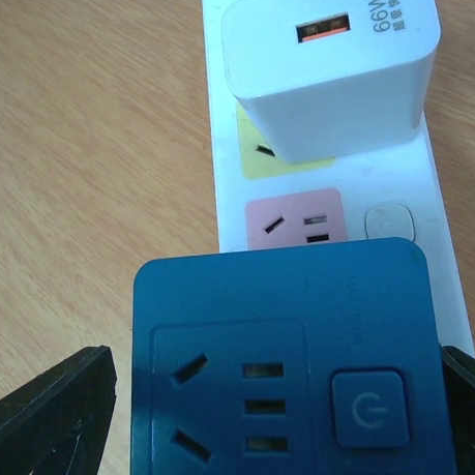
1. From the camera's view, which of the two is not the leftmost: the blue plastic plug or the power button near x=368, y=397?
the power button
2. If someone pokes the left side of the blue plastic plug from the camera's perspective, does it slide closer or farther with respect to the long white power strip?
closer
3. Which vertical line of a 3x3 composition grid lies farther from the long white power strip: left or right?
left
4. If the picture loses rows of pixels from its top, does the blue plastic plug outlast the long white power strip?
yes
